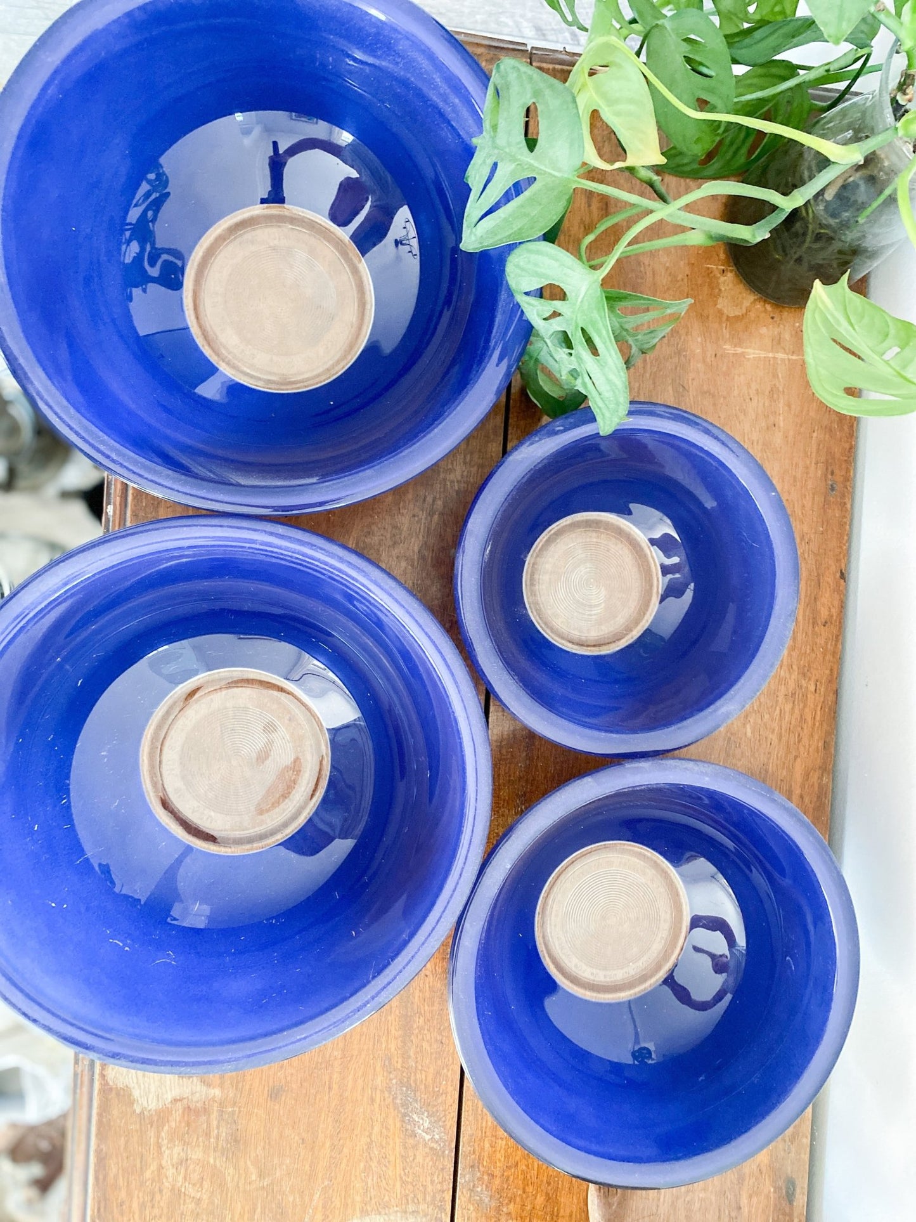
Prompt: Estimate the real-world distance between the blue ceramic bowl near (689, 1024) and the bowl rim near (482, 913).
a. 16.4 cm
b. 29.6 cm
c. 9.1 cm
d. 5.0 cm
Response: a

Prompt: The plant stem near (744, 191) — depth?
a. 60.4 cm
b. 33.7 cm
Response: a

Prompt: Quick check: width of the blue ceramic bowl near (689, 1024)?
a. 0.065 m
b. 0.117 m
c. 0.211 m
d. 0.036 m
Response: c

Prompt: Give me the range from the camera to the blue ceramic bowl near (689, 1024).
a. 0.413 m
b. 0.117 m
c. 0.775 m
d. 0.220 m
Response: c

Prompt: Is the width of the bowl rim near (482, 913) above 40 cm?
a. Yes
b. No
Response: b

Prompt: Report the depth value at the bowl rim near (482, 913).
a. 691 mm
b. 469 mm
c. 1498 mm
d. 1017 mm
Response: a

